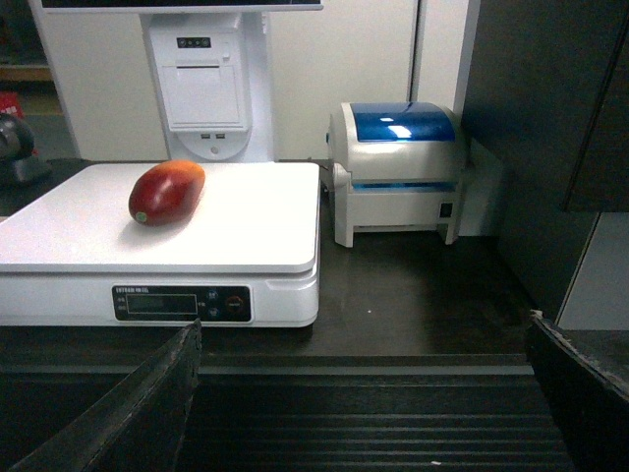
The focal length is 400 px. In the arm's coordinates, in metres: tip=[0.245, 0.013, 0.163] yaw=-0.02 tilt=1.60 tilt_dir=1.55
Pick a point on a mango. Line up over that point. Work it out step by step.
Mango: pixel (166, 192)
Going straight down, the gripper lands: below the picture
Offset right in the picture ≈ -0.165 m
Offset up in the picture ≈ 0.289 m
Picture right, in the arm's axes = (cos(yaw), sin(yaw)) = (cos(-0.02), sin(-0.02)) = (1.000, -0.020)
Picture up, in the arm's axes = (-sin(yaw), cos(yaw)) = (0.020, 1.000)
Move = offset right × picture right + offset up × picture up = -0.165 × (1.000, -0.020) + 0.289 × (0.020, 1.000) = (-0.159, 0.292) m
Goal = tip + move = (0.245, 0.013) + (-0.159, 0.292) = (0.086, 0.305) m
Distance to move = √((-0.159)² + 0.292²) = 0.332 m
Lined up already (within 0.02 m)? 0.332 ≥ 0.02, so no
